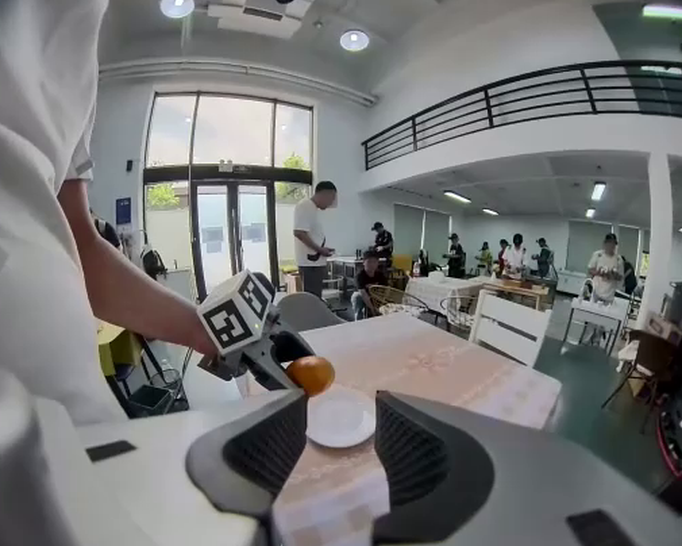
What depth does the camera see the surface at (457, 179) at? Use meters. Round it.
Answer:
around 3.8 m
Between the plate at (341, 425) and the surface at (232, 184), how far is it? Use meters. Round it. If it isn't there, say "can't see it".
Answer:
around 4.5 m
